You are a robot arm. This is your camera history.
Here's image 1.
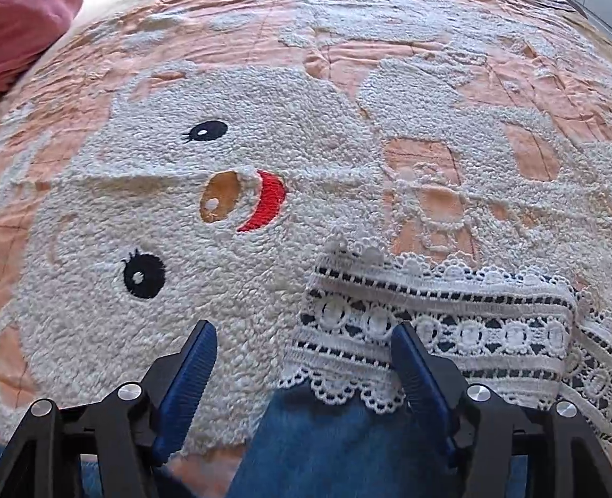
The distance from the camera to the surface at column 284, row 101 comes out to 22.2 cm.
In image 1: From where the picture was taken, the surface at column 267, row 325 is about 14.1 cm away.
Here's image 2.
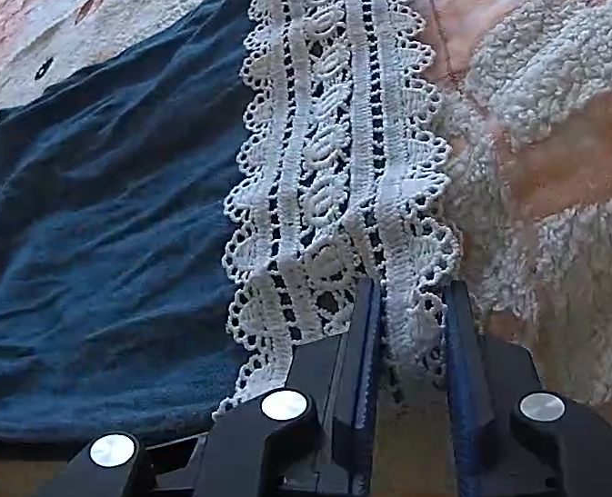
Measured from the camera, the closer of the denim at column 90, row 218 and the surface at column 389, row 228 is the surface at column 389, row 228.
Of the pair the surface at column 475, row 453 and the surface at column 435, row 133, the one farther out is the surface at column 435, row 133.
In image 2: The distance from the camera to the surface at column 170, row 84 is 22.6 cm.
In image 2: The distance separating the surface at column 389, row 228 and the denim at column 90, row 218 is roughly 15.1 cm.
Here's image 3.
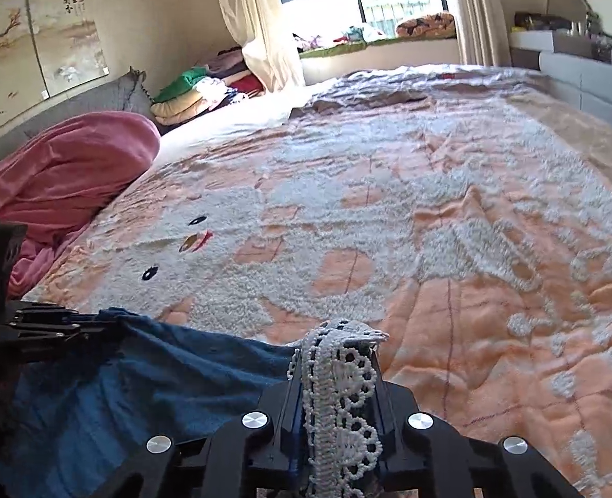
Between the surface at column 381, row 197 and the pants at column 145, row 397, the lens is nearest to the pants at column 145, row 397.
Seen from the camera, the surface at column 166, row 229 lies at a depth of 45.6 cm.
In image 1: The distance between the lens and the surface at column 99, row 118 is 25.1 cm.
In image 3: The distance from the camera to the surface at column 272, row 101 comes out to 140.2 cm.
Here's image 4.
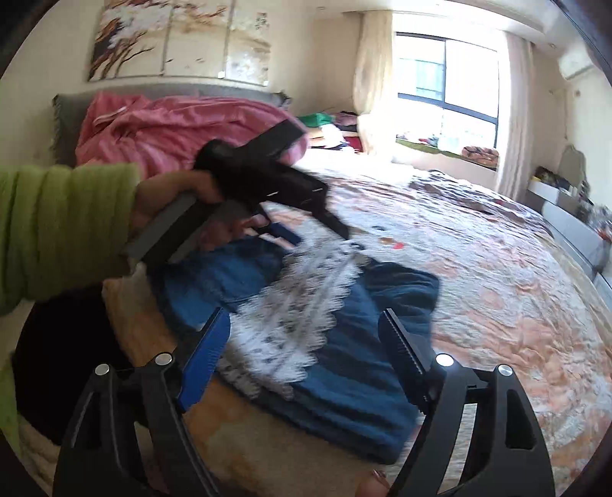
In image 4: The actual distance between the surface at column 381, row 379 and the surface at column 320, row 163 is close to 125.4 cm.
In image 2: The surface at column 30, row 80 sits 43.3 cm from the camera.
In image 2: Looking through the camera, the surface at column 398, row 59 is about 16.6 cm away.
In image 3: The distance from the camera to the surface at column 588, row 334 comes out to 12.8 cm.
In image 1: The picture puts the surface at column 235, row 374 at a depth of 13.1 cm.
